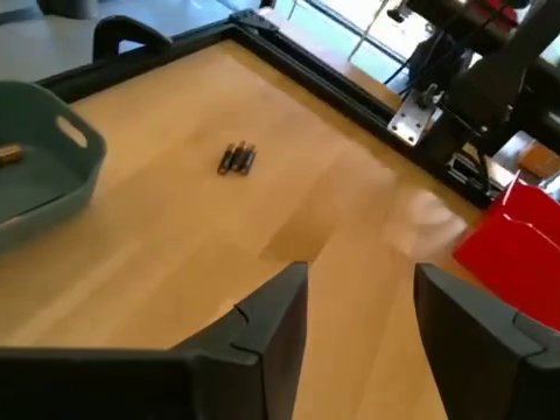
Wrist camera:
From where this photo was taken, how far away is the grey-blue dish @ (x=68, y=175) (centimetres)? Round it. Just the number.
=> 33
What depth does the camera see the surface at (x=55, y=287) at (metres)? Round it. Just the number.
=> 0.28
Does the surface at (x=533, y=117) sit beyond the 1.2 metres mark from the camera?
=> No
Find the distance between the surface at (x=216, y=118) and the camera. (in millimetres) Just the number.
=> 456
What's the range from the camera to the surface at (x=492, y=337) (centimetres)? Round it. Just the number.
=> 6
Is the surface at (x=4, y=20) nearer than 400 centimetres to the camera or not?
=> Yes
